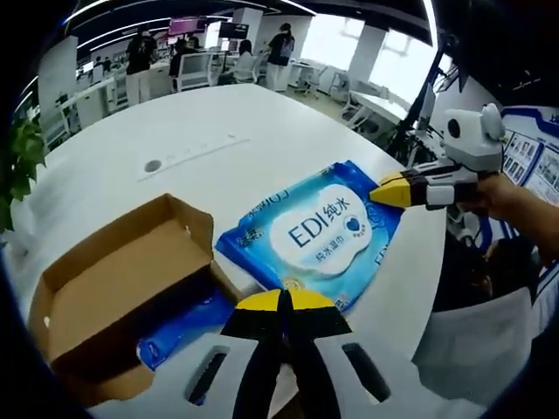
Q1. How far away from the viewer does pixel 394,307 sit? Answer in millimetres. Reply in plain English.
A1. It's 231 mm away.

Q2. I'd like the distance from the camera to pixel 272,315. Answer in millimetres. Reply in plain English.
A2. About 80 mm.

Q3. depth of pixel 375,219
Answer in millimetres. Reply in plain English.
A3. It's roughly 180 mm from the lens.

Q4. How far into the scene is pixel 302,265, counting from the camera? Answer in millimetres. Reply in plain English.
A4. About 141 mm from the camera.

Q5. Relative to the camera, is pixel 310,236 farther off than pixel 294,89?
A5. no

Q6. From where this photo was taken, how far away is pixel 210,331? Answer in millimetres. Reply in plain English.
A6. The depth is 128 mm.

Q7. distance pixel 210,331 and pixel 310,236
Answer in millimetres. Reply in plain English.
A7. Around 126 mm, point to point.

